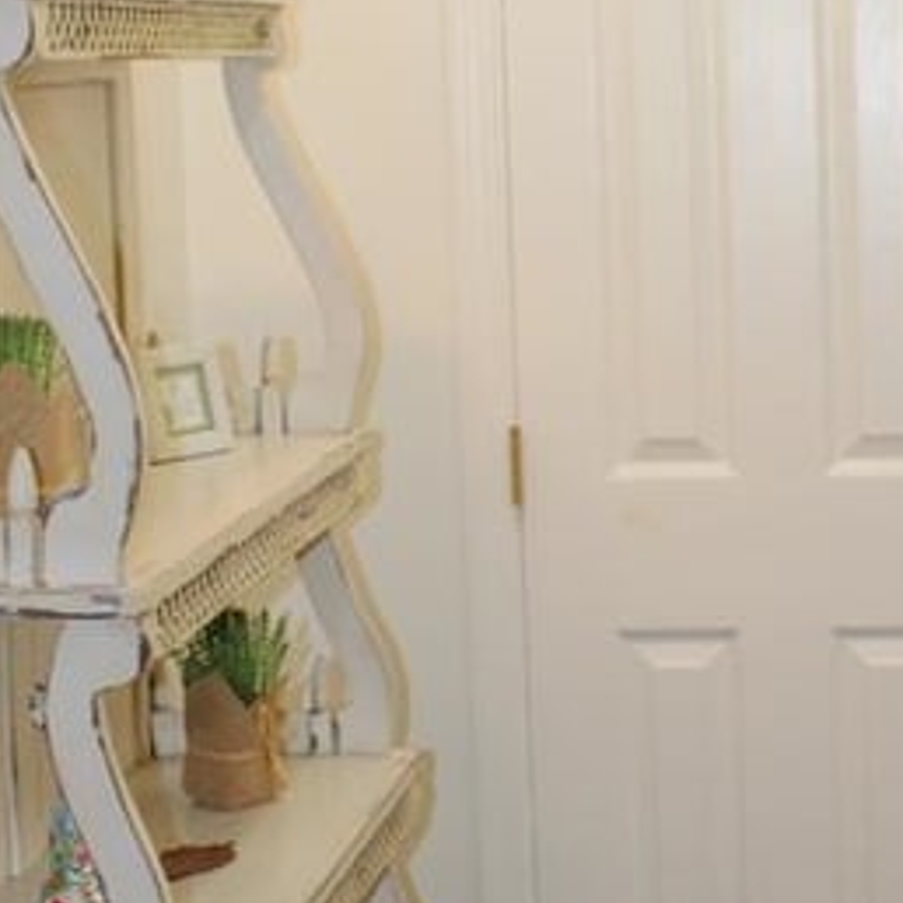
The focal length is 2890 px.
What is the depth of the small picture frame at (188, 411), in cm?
261.3
